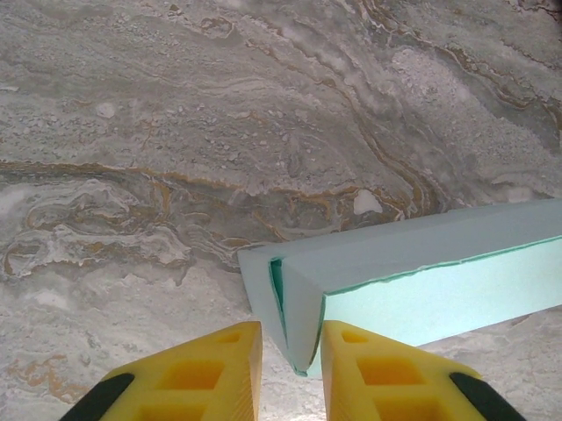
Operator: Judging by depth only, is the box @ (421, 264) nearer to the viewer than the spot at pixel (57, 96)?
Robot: Yes.
